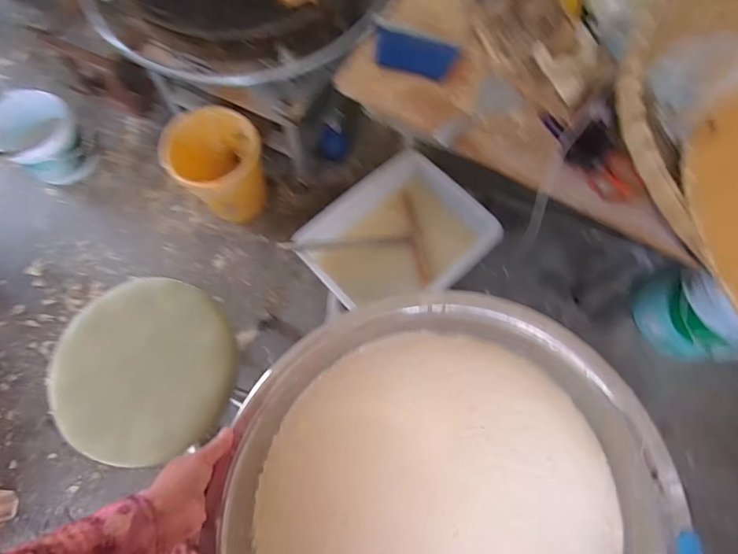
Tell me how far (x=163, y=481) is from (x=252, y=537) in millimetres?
204

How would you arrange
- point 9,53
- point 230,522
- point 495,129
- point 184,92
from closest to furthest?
point 230,522
point 495,129
point 184,92
point 9,53

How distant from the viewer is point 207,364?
784 millimetres

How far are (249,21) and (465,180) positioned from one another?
728mm

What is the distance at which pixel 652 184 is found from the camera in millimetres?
564

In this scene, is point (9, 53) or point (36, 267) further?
point (9, 53)

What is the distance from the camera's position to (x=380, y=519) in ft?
1.930

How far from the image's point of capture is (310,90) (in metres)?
1.073

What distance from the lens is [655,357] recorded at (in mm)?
1234

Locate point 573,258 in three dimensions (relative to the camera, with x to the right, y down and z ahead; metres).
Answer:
(0.613, -0.055, 1.328)

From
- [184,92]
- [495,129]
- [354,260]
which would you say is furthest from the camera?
[184,92]

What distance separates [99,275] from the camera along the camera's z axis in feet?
4.281

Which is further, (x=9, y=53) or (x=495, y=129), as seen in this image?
(x=9, y=53)

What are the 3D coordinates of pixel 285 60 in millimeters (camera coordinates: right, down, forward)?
(-173, -451, 921)

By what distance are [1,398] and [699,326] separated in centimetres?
182.4

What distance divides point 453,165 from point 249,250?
0.662 metres

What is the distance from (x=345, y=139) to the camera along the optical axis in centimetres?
135.2

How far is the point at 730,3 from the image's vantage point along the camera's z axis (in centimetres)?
68.5

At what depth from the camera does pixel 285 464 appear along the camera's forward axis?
0.600m

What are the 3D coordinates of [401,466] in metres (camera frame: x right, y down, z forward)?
(0.045, 0.259, 0.606)

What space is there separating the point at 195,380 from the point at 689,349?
1195mm

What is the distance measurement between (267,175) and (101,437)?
0.837 m

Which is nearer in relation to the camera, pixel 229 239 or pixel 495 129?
pixel 495 129
